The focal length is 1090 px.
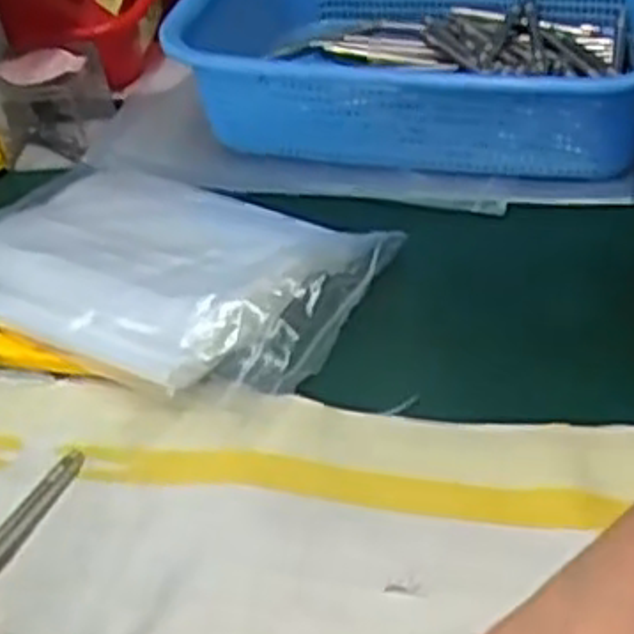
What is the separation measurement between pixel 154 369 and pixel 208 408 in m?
0.03

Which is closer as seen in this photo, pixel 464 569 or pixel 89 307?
pixel 464 569

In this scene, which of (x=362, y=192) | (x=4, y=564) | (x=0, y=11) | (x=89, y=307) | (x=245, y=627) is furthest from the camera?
(x=0, y=11)

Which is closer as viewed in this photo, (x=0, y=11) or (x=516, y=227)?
(x=516, y=227)

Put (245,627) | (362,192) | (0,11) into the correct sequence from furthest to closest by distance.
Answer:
(0,11), (362,192), (245,627)

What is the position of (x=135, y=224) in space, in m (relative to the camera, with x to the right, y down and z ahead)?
(-0.090, -0.047, 0.558)

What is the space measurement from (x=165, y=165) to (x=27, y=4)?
151 mm

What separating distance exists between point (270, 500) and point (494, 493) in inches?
3.48

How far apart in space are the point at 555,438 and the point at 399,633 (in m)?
0.10

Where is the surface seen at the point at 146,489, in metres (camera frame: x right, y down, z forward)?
(-0.068, 0.069, 0.467)

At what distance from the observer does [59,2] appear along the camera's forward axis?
69.8 cm

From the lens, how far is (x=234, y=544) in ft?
1.42

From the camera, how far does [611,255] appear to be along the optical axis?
539 mm

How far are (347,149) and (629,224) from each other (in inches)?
6.37

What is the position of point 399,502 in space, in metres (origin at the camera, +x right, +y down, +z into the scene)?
(0.033, 0.072, 0.439)

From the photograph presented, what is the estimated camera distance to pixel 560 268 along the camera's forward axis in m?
0.54

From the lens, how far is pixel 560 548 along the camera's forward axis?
408mm

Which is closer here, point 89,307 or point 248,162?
point 89,307

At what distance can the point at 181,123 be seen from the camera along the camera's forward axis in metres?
0.66

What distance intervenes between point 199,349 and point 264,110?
0.597 ft

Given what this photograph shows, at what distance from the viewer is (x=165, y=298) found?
49.7 centimetres

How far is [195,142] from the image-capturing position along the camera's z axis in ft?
2.12

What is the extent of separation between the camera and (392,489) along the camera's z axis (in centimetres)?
44.3
